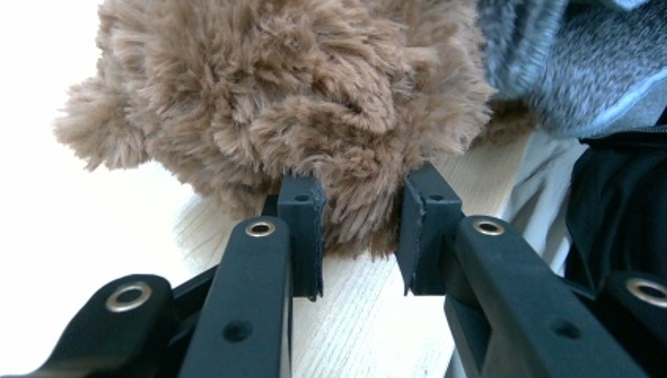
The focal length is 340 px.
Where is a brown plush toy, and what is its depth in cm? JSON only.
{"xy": [249, 90], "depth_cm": 9.5}
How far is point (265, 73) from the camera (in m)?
0.092
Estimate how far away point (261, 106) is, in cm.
9.5
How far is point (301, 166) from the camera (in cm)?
9.7
